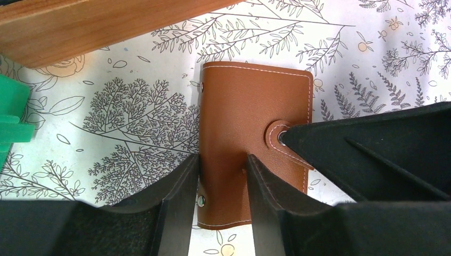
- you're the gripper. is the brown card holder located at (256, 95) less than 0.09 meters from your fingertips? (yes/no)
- yes
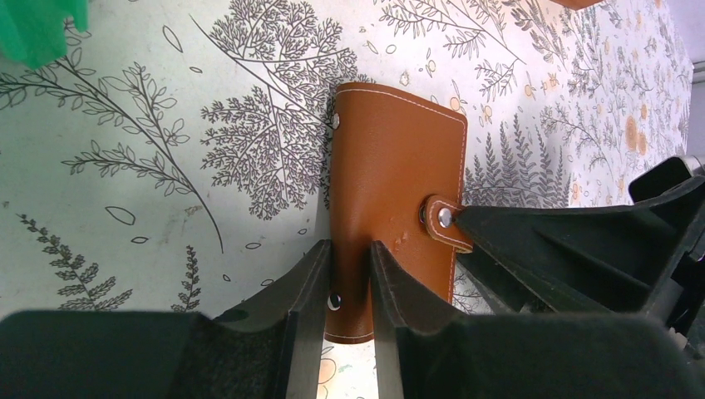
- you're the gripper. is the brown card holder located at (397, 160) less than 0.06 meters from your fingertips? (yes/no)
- yes
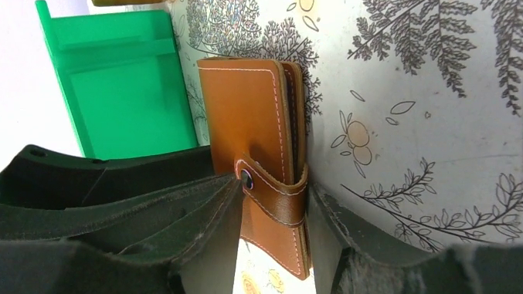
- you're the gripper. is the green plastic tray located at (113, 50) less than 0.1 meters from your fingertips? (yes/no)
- no
